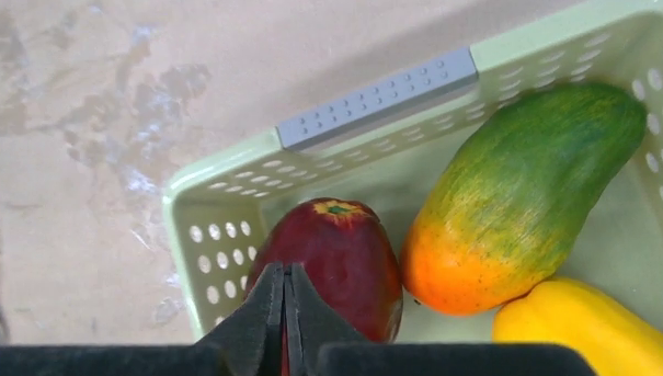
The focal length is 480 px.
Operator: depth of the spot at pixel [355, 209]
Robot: 21.9 cm
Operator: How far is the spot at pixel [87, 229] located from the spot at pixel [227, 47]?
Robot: 16.3 cm
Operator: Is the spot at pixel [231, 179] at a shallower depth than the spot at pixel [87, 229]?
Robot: yep
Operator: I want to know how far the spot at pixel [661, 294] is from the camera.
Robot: 22.6 cm
